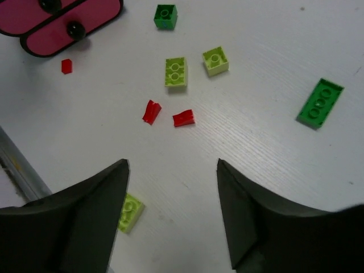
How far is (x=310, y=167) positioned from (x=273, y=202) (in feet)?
0.817

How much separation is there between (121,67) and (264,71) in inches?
9.31

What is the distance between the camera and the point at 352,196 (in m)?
0.271

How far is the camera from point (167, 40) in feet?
1.249

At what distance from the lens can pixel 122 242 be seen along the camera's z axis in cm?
31.6

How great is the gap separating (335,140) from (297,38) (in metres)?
0.163

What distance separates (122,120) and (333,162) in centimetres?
30.7

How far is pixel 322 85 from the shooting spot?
30.3cm

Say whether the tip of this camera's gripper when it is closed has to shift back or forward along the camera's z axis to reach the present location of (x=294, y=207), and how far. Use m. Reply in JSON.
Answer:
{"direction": "back", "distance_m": 0.077}

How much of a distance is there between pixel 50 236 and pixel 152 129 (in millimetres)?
289

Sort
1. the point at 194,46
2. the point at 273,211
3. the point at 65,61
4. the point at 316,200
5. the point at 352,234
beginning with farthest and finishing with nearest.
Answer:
1. the point at 65,61
2. the point at 194,46
3. the point at 316,200
4. the point at 273,211
5. the point at 352,234

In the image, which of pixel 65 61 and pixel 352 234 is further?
pixel 65 61

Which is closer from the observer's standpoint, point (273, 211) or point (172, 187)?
point (273, 211)

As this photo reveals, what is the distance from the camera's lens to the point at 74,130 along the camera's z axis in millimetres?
377

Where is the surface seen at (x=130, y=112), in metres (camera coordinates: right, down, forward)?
(-0.085, -0.045, 0.362)

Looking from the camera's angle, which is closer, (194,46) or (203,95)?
(203,95)

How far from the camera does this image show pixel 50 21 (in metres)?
0.363

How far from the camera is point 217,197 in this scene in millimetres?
304

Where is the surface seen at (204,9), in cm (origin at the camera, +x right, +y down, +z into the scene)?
(3.8, -22.4, 38.0)

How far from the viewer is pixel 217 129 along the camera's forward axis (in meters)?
0.326

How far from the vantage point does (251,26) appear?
354mm

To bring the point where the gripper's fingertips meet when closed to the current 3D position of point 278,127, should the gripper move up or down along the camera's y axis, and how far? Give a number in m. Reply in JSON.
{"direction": "up", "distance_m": 0.034}

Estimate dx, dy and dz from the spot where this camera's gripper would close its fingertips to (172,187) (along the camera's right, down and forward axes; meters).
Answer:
(-0.008, 0.051, 0.170)

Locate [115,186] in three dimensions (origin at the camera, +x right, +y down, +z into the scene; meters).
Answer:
(-0.036, 0.025, 0.119)

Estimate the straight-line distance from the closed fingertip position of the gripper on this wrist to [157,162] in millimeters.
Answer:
186

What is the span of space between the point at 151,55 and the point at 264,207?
0.358 m

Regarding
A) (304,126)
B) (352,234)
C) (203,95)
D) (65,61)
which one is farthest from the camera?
(65,61)
